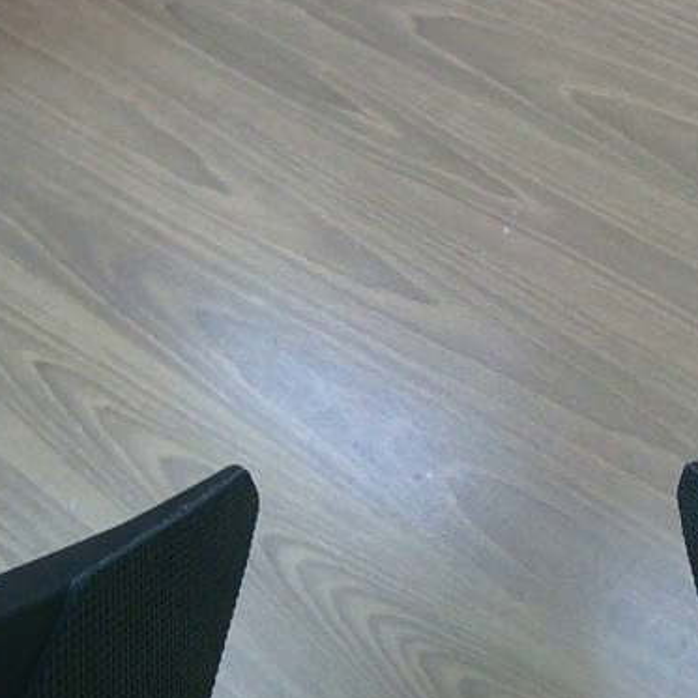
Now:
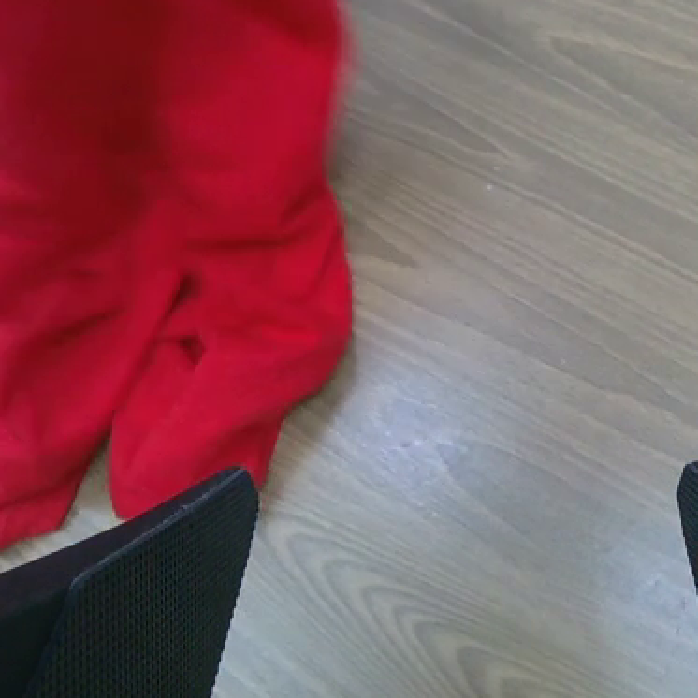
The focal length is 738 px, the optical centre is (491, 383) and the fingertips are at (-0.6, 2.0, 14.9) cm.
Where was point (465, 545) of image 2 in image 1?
[471, 577]
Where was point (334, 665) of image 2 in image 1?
[338, 691]
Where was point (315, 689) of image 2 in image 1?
out of view
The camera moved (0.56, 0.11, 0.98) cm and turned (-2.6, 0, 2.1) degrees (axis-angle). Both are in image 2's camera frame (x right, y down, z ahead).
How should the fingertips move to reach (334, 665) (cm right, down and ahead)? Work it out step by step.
Same point in image 1: (338, 691)
Lens distortion: small, but the parallax is too slight for a reliable depth
Depth by eye ≈ 29.9 cm
Right of the camera = (x - centre x) × depth / focal length = (334 - 491) × 29.9 / 738 = -6.4 cm
Down from the camera = (y - centre y) × depth / focal length = (665 - 383) × 29.9 / 738 = 11.4 cm
Offset = (right, down, depth) - fingertips = (-6.4, 11.4, 29.9) - (-0.6, 2.0, 14.9) = (-5.8, 9.4, 15.0) cm
Between the fingers? no
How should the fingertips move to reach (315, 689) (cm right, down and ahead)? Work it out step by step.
Same point in image 1: out of view, so can't triangulate
Depth by eye ≈ 29.6 cm
Right of the camera = (x - centre x) × depth / focal length = (315 - 491) × 29.6 / 738 = -7.1 cm
Down from the camera = (y - centre y) × depth / focal length = (689 - 383) × 29.6 / 738 = 12.3 cm
Offset = (right, down, depth) - fingertips = (-7.1, 12.3, 29.6) - (-0.6, 2.0, 14.9) = (-6.5, 10.3, 14.7) cm
Between the fingers? no
